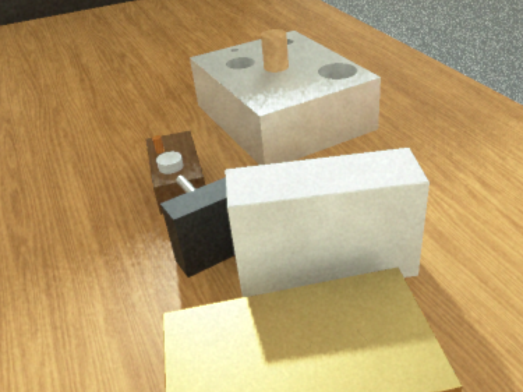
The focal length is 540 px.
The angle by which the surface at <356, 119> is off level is 90°.
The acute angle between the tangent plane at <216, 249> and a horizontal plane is 90°.
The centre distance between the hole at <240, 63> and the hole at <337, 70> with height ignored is 110 mm.
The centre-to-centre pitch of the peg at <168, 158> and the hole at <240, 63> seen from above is 166 mm.
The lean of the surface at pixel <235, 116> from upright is 0°.
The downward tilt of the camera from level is 36°.
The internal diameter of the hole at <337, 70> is 41 mm.
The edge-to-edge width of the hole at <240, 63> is 32 mm.
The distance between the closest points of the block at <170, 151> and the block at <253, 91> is 47 mm.
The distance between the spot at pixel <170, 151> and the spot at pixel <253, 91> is 101 mm.
